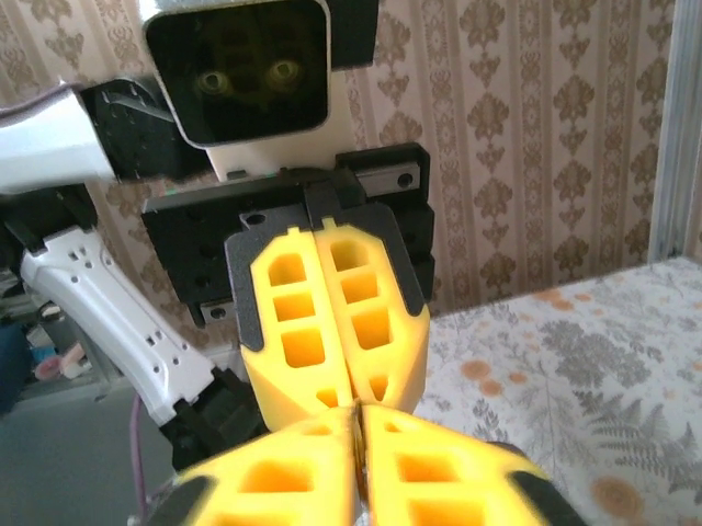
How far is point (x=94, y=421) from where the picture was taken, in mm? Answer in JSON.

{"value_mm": 637}

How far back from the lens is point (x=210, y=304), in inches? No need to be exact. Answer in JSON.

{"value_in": 6}

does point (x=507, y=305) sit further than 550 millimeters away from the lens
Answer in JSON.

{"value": true}

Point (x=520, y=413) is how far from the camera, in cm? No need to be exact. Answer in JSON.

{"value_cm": 50}

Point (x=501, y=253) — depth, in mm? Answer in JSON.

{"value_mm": 767}

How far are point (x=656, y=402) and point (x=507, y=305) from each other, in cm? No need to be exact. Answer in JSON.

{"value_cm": 26}

